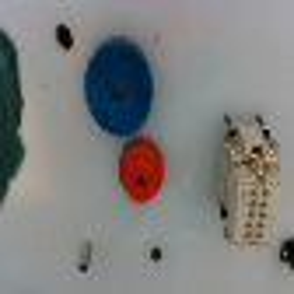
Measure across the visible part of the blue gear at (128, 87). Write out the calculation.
Real size ≈ 6.5 cm
Opposite edges: (85, 87), (152, 87)
Size in pixels = 152 - 85 = 67 px
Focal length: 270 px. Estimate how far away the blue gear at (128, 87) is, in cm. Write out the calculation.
Distance = focal length · real size / size in pixels = 270 · 6.5 / 67 = 26.2 cm
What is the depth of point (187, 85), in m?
0.273
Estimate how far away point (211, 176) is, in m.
0.306
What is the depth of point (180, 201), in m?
0.316
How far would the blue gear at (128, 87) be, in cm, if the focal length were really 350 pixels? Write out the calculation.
Distance = focal length · real size / size in pixels = 350 · 6.5 / 67 = 34.0 cm
